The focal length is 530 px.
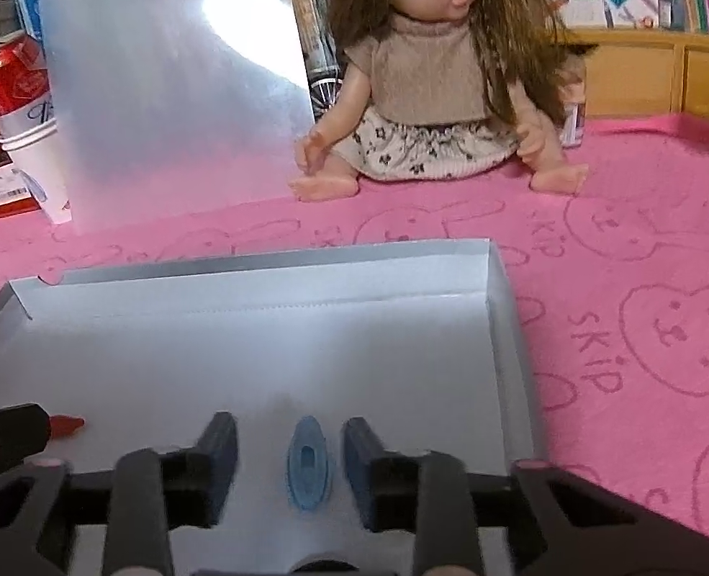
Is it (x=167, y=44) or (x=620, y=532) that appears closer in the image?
(x=620, y=532)

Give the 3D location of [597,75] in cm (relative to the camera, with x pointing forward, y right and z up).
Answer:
(41.7, 22.0, 18.6)

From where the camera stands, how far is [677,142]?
40.1cm

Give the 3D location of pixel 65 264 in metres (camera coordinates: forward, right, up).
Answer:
(0.381, -0.227, 0.020)

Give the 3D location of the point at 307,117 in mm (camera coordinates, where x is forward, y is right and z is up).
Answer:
(409, -35, 135)

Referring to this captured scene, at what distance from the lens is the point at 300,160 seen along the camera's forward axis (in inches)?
15.77

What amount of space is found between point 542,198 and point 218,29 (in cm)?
28.4

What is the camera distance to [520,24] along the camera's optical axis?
1.125 ft

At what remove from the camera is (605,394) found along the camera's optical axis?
21.7cm

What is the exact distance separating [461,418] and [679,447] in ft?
0.32

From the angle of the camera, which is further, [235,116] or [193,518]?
[235,116]

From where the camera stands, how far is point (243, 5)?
39.0 centimetres

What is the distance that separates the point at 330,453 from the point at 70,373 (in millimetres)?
158

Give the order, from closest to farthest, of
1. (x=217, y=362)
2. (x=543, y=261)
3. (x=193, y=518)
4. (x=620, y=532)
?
(x=620, y=532) < (x=193, y=518) < (x=217, y=362) < (x=543, y=261)

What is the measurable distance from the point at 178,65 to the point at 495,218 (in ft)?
0.92

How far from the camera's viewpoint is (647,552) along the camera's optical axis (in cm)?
5.8

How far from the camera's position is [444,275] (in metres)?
0.27

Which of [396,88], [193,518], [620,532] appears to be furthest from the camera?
[396,88]

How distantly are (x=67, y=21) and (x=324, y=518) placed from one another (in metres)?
0.44

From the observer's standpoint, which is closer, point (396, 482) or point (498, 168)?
point (396, 482)

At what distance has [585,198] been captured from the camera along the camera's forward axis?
0.35 metres

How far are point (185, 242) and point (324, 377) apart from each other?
7.34 inches

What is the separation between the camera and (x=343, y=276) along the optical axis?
275 mm
